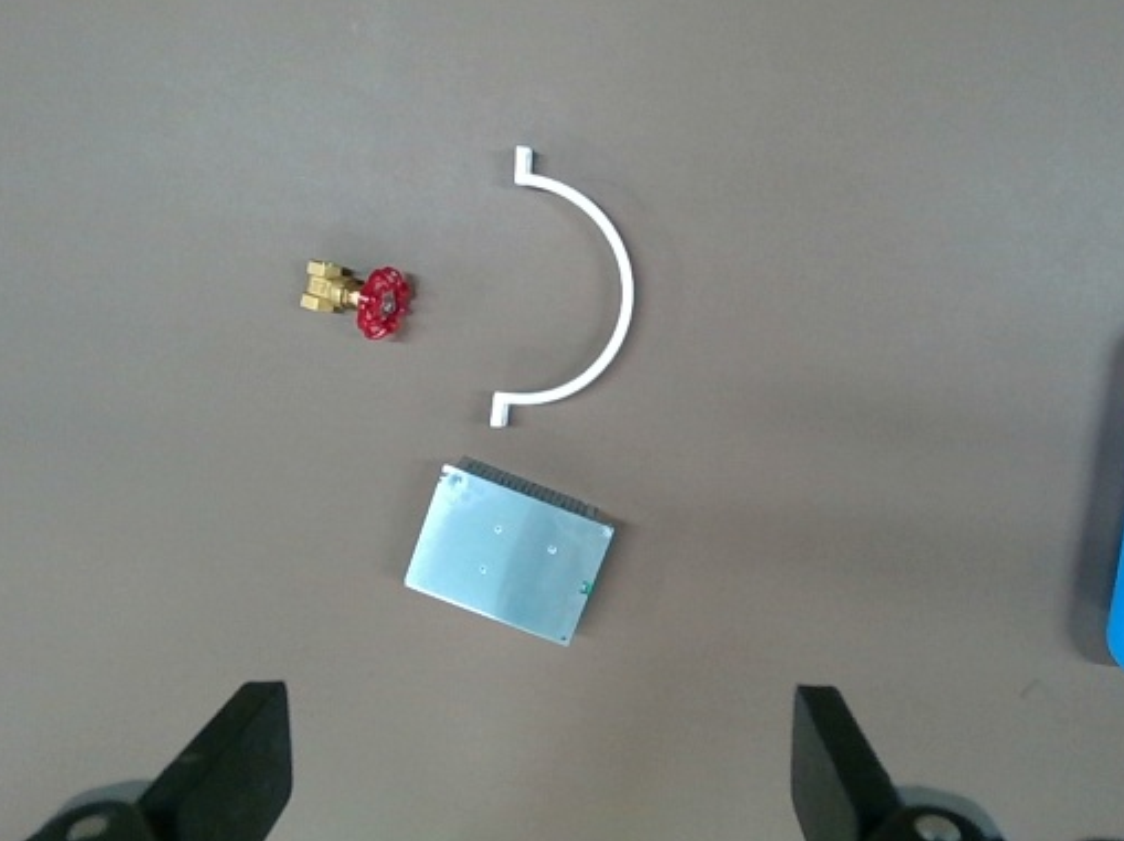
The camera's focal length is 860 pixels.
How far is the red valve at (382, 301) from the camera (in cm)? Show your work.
Physical size ≈ 5.0 cm
Edge pixels: (365, 333), (400, 272)
Apparent size = sqrt((400 - 365)^2 + (333 - 272)^2) = 70 px
Depth = focal length * physical size / apparent size = 860 * 5.0 / 70 = 61.4 cm
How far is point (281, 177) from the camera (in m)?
0.62
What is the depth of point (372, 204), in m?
0.62
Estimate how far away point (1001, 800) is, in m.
0.67
